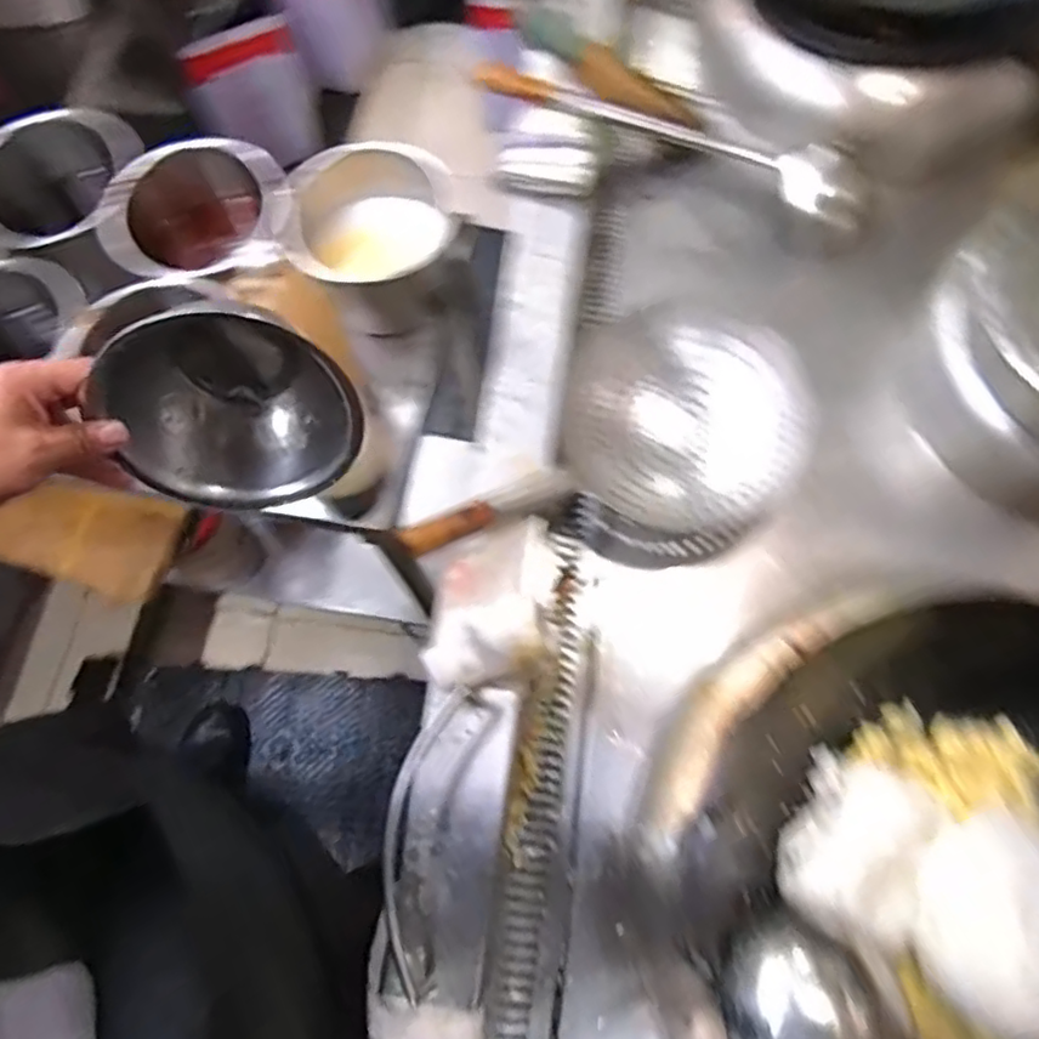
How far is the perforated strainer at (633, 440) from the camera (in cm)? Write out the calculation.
Edge pixels: (487, 495), (787, 492)
Actual size ≈ 33.3 cm
Size in the image = √((787 − 487)² + (495 − 492)²) = 300 px
Focal length ≈ 730 px
Distance = focal length × actual size ÷ size in the image = 730 × 33.3 ÷ 300 = 81.0 cm
